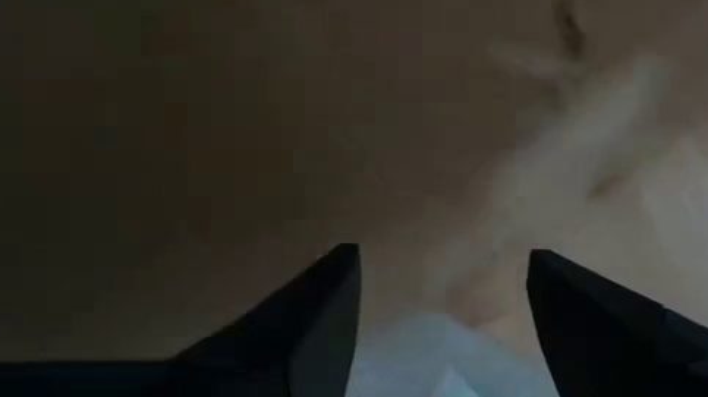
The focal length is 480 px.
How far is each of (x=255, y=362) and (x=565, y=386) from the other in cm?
5.9

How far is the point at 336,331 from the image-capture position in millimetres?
82

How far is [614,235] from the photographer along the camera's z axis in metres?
0.264

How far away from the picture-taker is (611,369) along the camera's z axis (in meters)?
0.068

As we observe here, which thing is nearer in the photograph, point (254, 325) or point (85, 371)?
point (85, 371)

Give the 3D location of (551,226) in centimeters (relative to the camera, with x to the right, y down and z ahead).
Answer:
(11.7, 1.7, 27.2)

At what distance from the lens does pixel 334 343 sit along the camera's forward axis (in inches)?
3.19

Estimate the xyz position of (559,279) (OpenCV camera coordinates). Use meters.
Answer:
(0.038, 0.015, 0.085)

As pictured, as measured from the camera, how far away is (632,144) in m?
0.269

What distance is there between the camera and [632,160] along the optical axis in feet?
0.880

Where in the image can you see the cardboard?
(225, 90)

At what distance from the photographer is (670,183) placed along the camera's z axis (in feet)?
0.858

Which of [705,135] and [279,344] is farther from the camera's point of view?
[705,135]

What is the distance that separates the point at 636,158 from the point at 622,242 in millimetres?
51

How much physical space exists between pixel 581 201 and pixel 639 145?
0.162 feet

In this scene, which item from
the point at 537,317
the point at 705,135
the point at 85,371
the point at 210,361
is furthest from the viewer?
the point at 705,135

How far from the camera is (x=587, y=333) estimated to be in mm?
75

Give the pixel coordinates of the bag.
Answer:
(428, 384)
